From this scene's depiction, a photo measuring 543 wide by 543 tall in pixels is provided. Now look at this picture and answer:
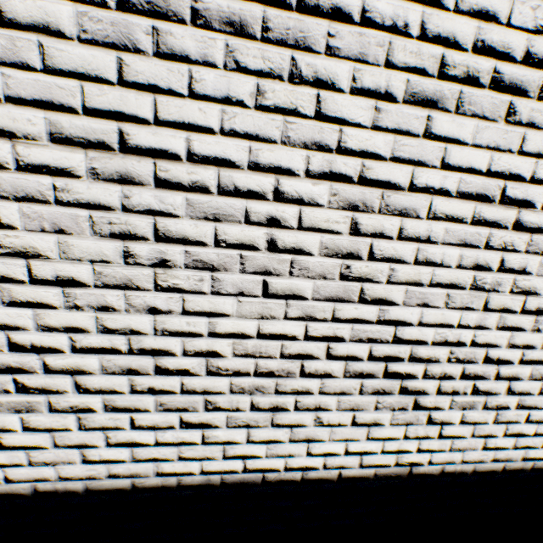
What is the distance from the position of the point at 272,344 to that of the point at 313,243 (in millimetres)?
577

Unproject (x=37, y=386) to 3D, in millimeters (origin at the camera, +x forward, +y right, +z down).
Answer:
(1333, -1148, 564)

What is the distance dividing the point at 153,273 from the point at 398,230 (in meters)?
1.19

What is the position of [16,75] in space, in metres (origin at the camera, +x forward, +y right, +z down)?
(0.98, -0.92, -0.70)

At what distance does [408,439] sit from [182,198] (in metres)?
2.00

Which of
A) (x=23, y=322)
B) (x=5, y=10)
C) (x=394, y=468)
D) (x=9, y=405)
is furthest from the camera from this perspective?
(x=394, y=468)

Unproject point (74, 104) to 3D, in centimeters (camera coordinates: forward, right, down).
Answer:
(102, -74, -63)

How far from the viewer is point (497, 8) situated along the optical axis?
112cm

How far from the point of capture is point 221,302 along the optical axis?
1333 millimetres

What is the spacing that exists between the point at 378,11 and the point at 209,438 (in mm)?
2187

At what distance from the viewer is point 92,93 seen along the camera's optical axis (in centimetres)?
102

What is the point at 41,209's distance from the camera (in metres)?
1.11

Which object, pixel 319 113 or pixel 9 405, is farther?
pixel 9 405

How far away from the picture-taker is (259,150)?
1.16 metres

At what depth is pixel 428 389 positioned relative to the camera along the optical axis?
168 cm

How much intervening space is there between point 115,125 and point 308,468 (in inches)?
83.9

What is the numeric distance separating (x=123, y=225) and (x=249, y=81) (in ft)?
2.58

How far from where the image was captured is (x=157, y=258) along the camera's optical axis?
4.04 feet

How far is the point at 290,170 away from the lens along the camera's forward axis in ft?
3.92

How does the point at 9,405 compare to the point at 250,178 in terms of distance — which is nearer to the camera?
the point at 250,178

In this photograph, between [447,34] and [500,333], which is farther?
[500,333]

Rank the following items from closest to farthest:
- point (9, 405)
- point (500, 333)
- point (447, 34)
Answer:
point (447, 34), point (9, 405), point (500, 333)

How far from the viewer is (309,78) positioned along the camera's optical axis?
1.10 metres
